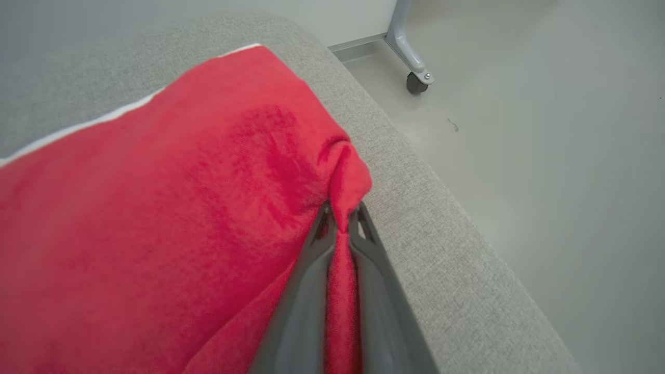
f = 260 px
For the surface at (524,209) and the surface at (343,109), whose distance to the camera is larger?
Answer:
the surface at (524,209)
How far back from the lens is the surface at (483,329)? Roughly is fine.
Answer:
6 inches
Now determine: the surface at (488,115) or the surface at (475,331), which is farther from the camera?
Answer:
the surface at (488,115)
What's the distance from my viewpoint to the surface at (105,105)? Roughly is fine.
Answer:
7 inches
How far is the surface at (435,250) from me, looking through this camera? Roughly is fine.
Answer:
7 inches
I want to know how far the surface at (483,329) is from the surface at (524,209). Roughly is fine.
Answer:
19 inches
